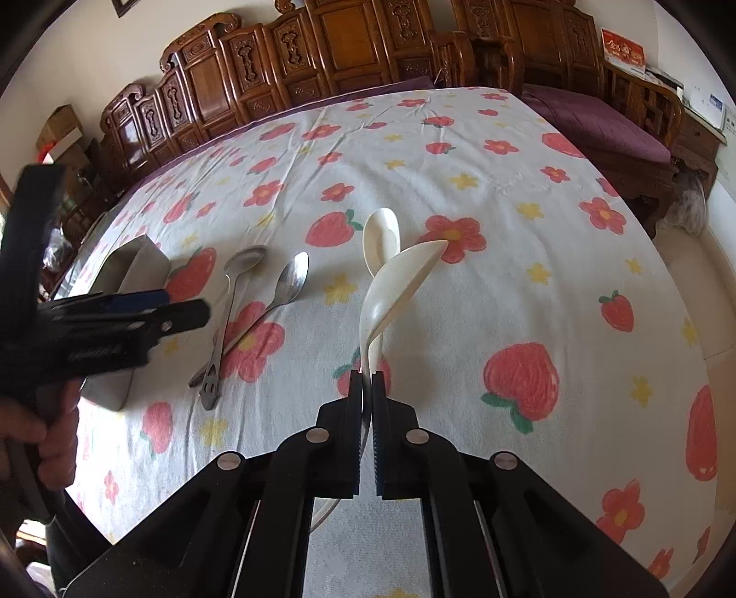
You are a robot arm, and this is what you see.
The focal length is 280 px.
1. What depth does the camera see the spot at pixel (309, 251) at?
24.1 cm
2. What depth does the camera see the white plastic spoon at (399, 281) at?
12.0 cm
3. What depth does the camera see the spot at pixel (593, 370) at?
13.4 cm
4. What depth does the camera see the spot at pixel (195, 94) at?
91.0 cm
